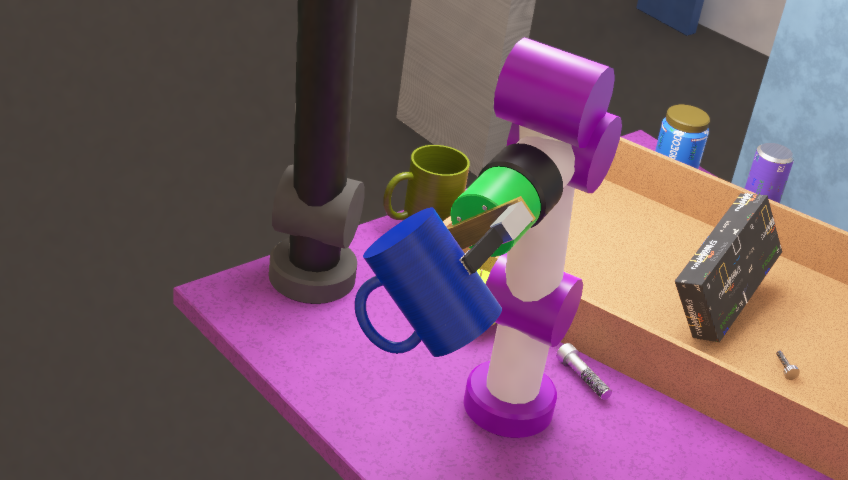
Measure how far the box at <729, 267> and the mug at <430, 183> are from each other. Use a full sentence.
Answer: Measured point to point, the box at <729, 267> and the mug at <430, 183> are 1.3 ft apart.
Please tell me the depth of the mug at <430, 183> as seen from the camera. Use a full sentence.
Answer: From the look of it, the mug at <430, 183> is 5.6 ft from the camera.
what depth is the point at <565, 87> at
Use a full sentence.
Answer: The distance from the camera to the point at <565, 87> is 3.8 ft.
